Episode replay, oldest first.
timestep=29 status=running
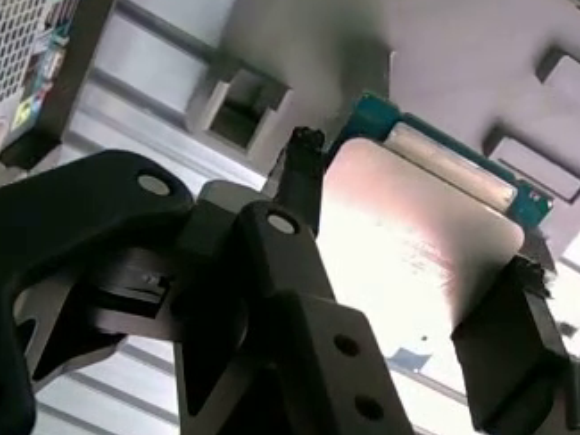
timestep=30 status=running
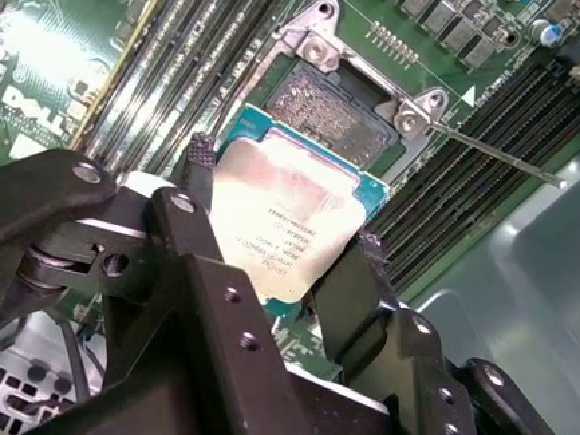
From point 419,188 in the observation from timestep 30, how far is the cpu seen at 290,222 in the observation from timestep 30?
103 millimetres or so.

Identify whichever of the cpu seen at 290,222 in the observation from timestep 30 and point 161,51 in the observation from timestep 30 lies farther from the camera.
I think point 161,51 in the observation from timestep 30.

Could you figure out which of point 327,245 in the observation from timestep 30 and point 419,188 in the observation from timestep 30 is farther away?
Looks like point 419,188 in the observation from timestep 30.

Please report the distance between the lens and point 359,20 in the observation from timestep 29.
350 millimetres from the camera.

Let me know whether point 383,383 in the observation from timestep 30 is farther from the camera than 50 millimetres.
yes

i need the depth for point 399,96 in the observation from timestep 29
About 364 millimetres from the camera.

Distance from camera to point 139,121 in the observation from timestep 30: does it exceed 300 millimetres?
no

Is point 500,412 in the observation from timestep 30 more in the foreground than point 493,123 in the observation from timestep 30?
yes

